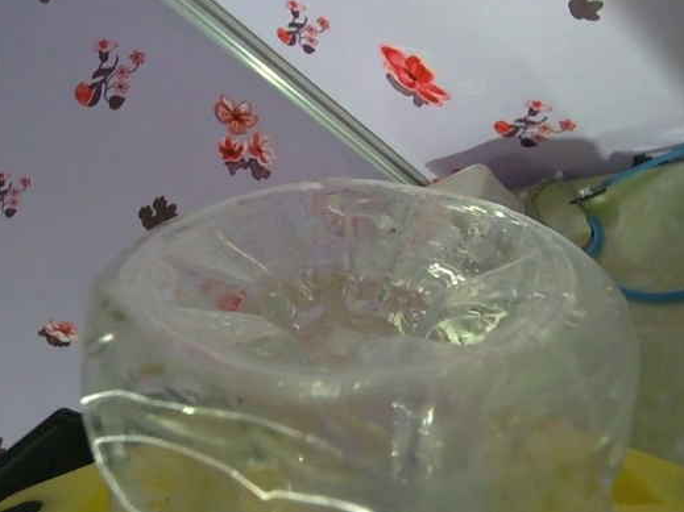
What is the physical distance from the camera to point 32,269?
693 mm

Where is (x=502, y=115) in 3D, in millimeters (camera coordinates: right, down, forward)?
(216, -189, 674)

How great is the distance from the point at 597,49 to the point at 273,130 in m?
0.504

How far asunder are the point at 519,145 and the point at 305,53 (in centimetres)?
35.1

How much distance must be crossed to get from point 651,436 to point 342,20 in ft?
1.927

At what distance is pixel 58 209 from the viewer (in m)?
0.708

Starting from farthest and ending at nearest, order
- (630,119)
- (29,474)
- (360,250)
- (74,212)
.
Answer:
(74,212) → (630,119) → (29,474) → (360,250)

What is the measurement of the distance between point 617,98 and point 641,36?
8.9 centimetres

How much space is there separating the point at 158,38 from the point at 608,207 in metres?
0.672

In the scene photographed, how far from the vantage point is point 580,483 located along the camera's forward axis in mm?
69

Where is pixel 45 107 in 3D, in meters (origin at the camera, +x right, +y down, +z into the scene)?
(-0.405, -0.203, 0.698)

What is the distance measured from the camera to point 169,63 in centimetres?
77.0

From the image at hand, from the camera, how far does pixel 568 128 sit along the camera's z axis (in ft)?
2.079

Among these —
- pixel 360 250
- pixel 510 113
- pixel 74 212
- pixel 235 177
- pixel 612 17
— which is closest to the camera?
pixel 360 250

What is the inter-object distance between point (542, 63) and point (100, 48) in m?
0.599

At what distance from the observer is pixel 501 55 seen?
0.584 metres

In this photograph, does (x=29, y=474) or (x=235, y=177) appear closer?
(x=29, y=474)

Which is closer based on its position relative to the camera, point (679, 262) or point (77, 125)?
point (679, 262)

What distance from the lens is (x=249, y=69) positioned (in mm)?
825

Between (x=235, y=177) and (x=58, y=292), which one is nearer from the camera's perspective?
(x=58, y=292)

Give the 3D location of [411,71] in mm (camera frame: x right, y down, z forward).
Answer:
(96, -253, 692)

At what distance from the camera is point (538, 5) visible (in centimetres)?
50.2

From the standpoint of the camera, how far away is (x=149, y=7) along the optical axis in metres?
0.754
